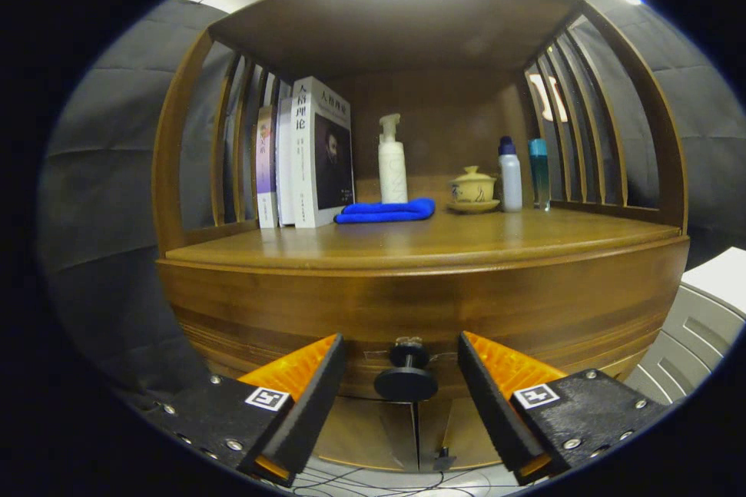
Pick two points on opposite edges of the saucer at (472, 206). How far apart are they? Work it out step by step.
Real size ≈ 7.5 cm
Opposite edges: (449, 208), (497, 205)
Apparent size = √((497 - 449)² + (208 - 205)²) = 48 px
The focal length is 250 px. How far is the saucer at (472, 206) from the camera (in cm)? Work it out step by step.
Depth = focal length × real size / apparent size = 250 × 7.5 / 48 = 39.1 cm
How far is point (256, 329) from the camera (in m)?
0.17
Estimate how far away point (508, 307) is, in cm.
14.2
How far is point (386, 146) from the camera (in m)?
0.39
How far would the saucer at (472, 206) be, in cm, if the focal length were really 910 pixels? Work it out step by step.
Depth = focal length × real size / apparent size = 910 × 7.5 / 48 = 142.2 cm
